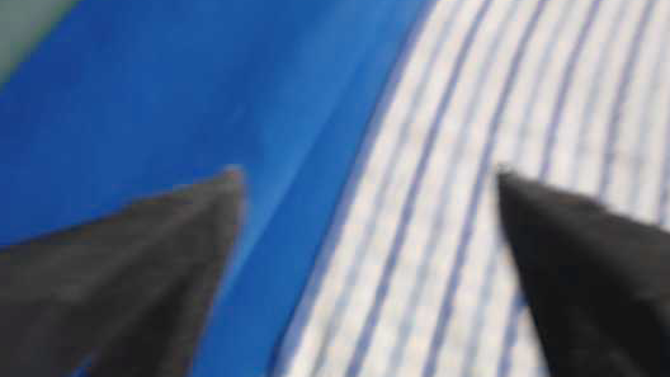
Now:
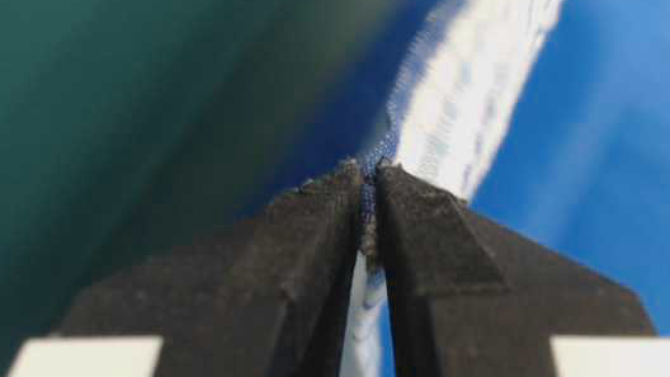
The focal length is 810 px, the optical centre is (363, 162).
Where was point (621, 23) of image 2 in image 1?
out of view
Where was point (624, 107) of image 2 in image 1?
out of view
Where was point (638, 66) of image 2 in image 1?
out of view
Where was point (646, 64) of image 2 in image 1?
out of view
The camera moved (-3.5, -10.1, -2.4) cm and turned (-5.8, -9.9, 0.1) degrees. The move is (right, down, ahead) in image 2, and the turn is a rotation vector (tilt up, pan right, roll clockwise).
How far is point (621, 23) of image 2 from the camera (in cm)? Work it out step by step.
Match in image 1: out of view, so can't triangulate
Depth by eye ≈ 46.1 cm
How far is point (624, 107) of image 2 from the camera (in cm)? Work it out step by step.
Match in image 1: out of view, so can't triangulate
Depth by eye ≈ 42.9 cm
